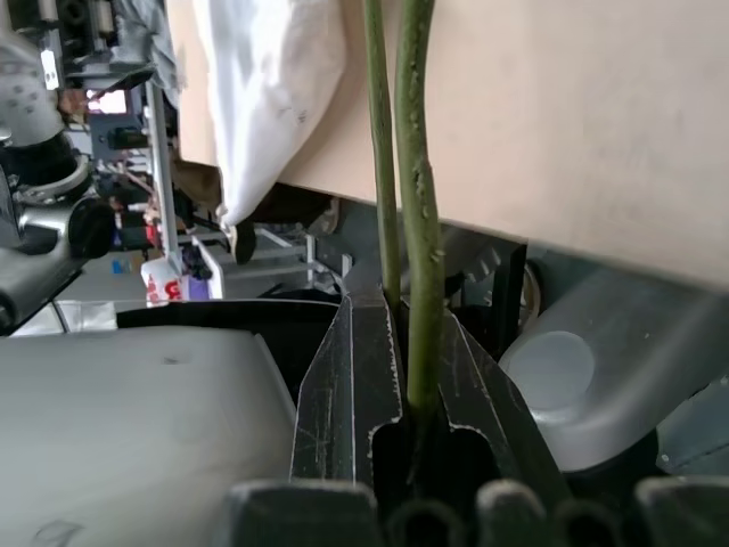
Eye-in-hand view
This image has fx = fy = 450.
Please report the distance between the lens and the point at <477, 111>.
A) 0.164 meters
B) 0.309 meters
A)

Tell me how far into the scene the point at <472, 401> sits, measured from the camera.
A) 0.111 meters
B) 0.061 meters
B)

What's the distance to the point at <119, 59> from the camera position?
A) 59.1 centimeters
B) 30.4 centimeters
B)

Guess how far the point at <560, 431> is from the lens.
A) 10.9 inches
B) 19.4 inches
A)

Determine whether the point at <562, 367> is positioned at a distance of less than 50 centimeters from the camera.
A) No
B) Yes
B)

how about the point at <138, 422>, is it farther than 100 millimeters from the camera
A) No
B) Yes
B)

